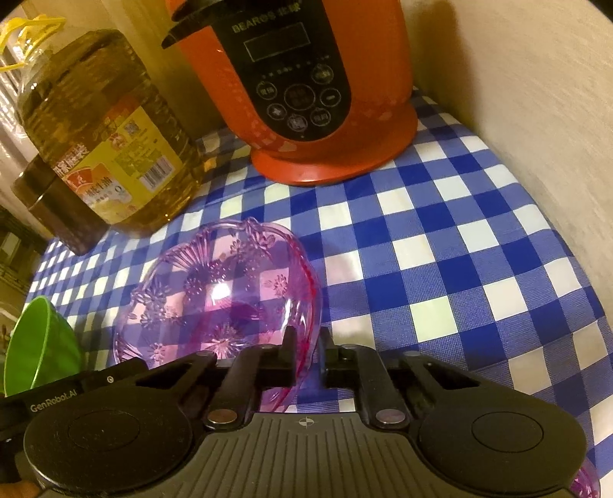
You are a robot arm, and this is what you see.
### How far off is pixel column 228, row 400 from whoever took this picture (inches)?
around 2.5 in

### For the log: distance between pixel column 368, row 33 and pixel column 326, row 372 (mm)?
around 222 mm

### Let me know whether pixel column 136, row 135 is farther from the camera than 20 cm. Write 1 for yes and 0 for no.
1

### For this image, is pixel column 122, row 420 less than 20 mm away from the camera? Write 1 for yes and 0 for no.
0

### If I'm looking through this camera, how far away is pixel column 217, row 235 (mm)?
around 236 mm

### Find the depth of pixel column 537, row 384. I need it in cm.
around 12.1 cm

